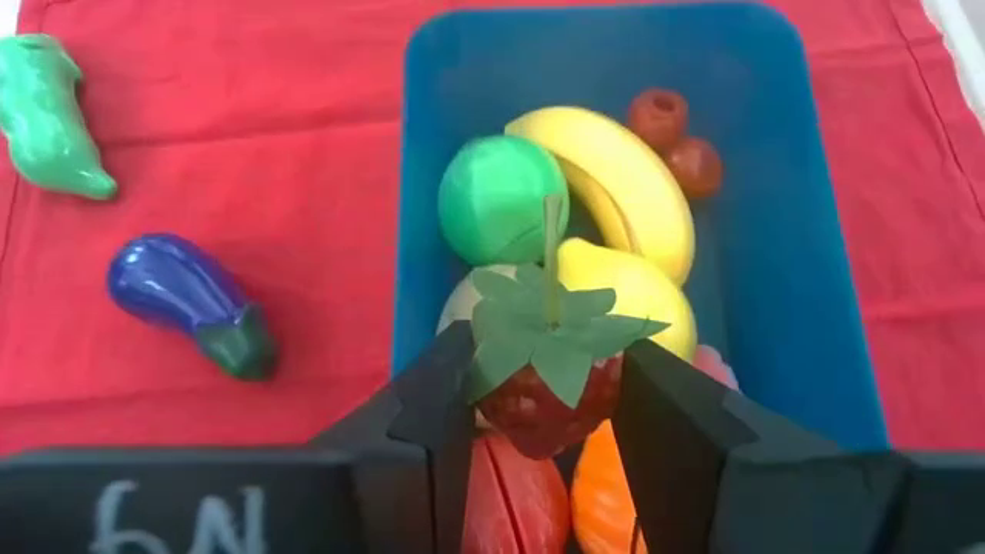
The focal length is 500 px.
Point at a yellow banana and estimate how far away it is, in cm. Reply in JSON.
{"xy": [621, 179], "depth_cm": 18.0}
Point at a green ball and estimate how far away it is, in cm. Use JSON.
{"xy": [504, 174], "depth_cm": 16.7}
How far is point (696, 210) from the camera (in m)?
0.204
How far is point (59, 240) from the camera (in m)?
0.223
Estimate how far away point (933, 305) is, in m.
0.198
